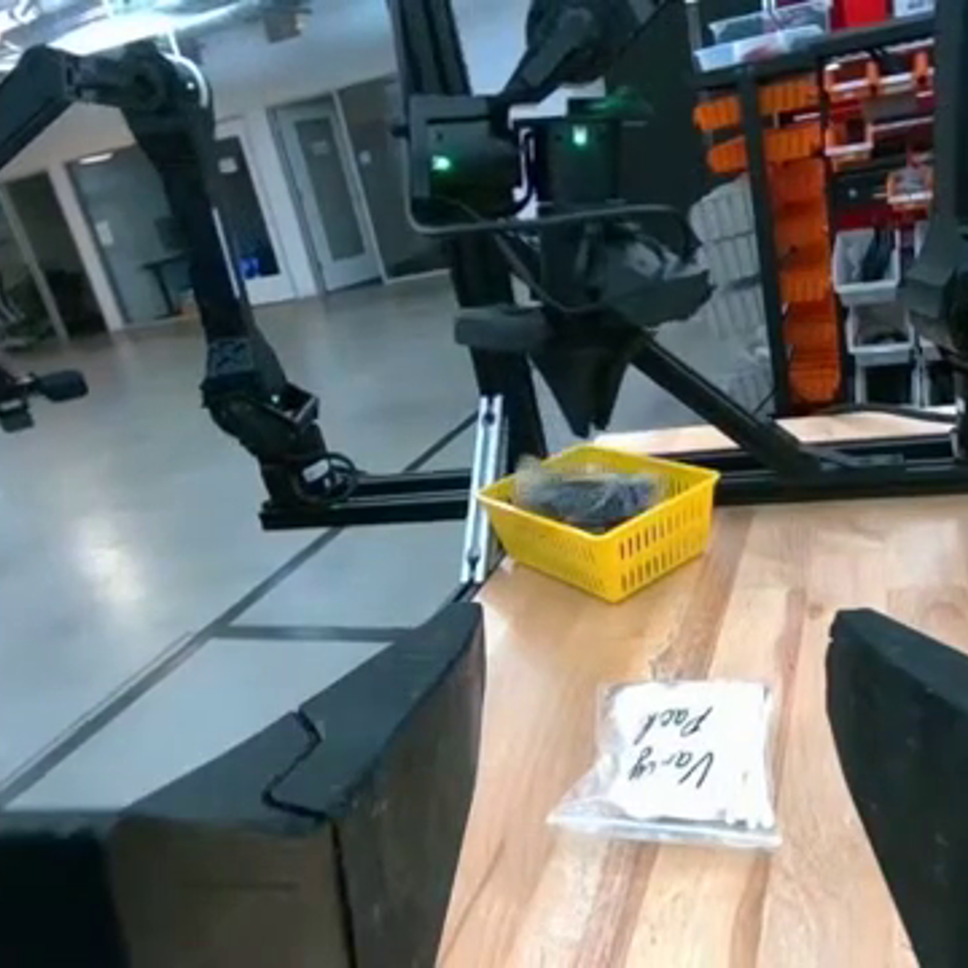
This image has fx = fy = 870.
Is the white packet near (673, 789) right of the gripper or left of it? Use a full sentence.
Horizontally, the white packet near (673, 789) is offset from the gripper to the right.
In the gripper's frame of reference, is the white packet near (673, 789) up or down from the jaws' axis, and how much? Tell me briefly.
Move 0.210 m down.
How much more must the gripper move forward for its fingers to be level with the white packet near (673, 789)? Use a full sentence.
To be level with the white packet near (673, 789), the gripper must still advance 0.225 m.
